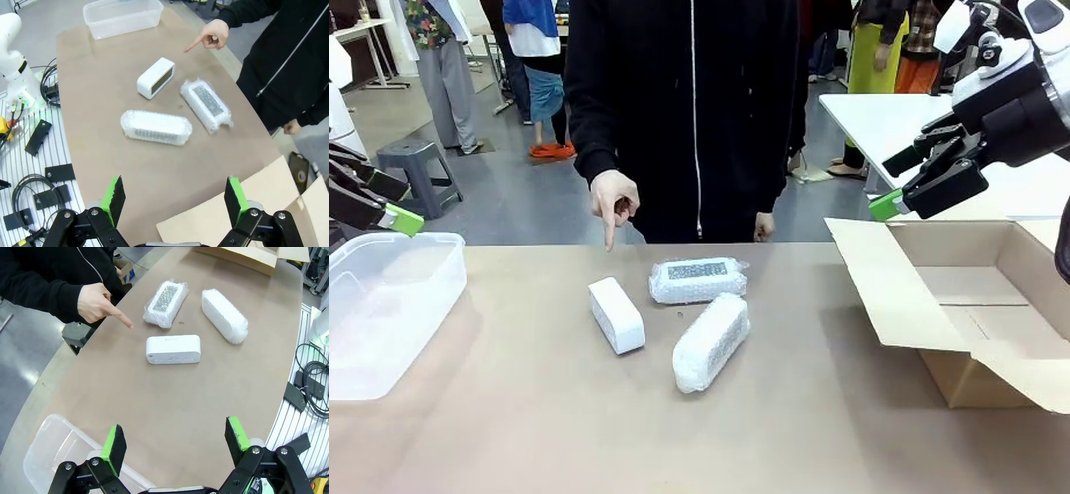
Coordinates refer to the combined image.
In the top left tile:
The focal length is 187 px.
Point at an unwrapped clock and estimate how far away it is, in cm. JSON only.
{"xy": [155, 77], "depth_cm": 52.7}
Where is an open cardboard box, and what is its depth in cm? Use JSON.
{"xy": [272, 189], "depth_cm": 36.0}
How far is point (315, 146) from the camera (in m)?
1.518
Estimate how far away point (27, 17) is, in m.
2.249
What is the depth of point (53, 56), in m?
1.810
